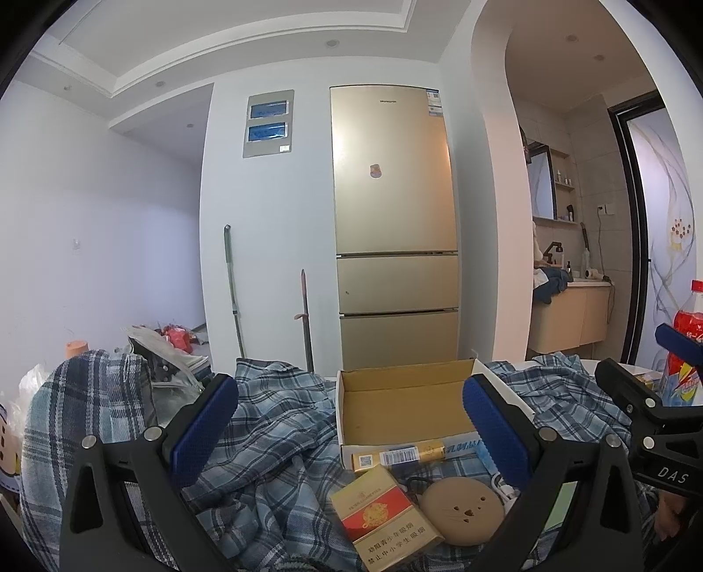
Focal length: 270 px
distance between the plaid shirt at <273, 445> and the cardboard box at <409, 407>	8 inches
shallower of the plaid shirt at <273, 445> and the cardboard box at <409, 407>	the plaid shirt
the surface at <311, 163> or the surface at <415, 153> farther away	the surface at <311, 163>
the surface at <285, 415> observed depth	13 inches
